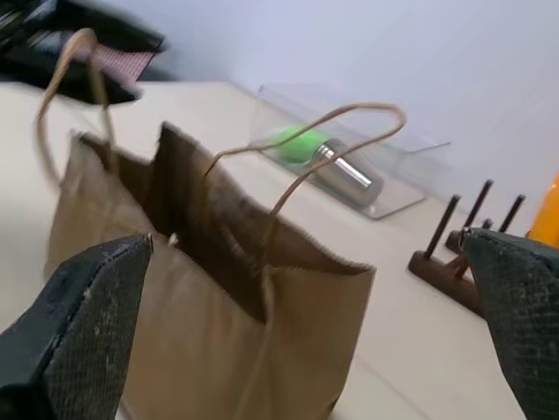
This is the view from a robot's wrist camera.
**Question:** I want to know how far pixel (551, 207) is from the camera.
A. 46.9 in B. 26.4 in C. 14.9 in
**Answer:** C. 14.9 in

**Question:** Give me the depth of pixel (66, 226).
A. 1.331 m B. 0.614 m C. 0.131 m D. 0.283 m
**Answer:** D. 0.283 m

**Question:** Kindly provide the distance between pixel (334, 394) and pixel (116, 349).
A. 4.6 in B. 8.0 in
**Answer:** B. 8.0 in

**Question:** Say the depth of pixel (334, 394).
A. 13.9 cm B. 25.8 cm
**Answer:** B. 25.8 cm

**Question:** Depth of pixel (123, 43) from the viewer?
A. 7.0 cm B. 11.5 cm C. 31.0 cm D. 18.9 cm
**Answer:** C. 31.0 cm

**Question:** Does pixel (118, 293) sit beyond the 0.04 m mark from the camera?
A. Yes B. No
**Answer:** A. Yes

